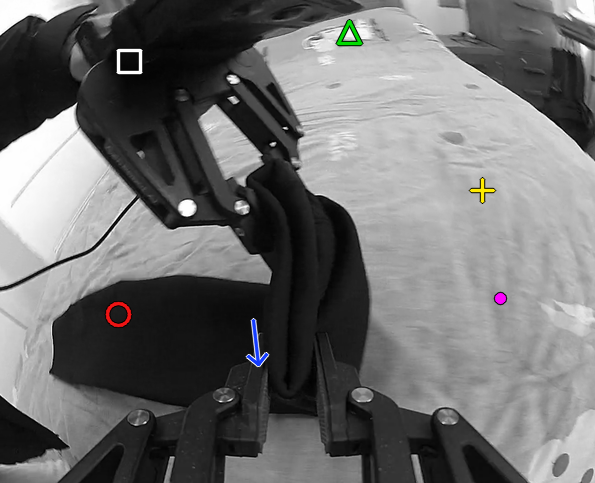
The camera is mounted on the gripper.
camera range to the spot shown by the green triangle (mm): 989
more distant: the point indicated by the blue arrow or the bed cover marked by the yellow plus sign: bed cover marked by the yellow plus sign
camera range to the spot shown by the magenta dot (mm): 226
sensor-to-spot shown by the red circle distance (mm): 353
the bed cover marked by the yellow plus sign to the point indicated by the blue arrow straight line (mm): 361
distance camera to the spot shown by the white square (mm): 74
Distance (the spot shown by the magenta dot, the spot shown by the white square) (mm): 328
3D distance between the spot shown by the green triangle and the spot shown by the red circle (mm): 1325
